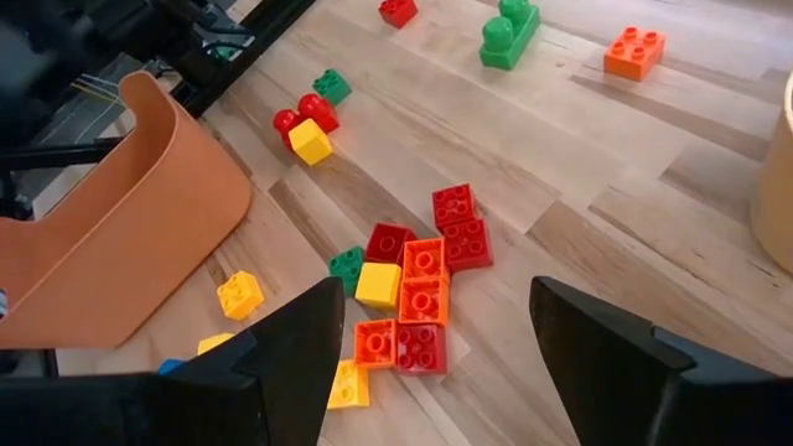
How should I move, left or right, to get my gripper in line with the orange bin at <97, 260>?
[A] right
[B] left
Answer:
B
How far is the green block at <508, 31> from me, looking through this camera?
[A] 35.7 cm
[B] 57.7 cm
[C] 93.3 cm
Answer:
A
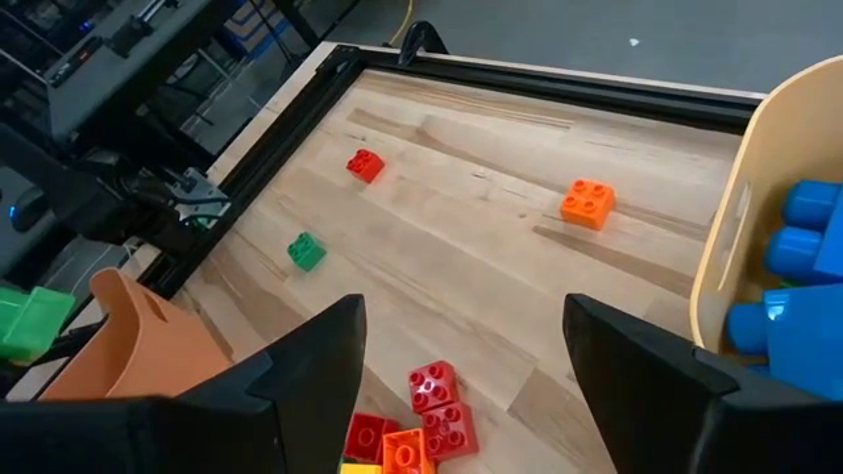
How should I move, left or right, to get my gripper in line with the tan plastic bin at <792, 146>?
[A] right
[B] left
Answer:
A
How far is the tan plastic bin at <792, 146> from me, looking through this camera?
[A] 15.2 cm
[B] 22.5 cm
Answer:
B
